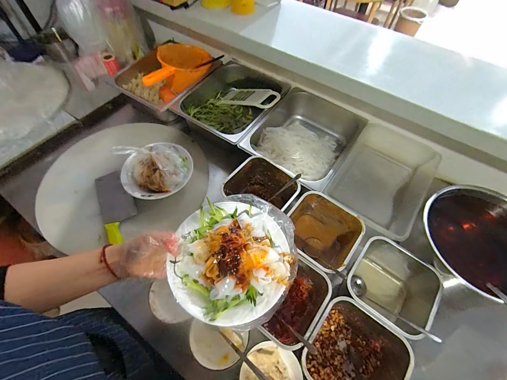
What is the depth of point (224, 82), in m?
0.776
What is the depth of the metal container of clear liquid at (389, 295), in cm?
53.4
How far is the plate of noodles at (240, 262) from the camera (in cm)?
37.2
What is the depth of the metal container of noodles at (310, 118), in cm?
75.7
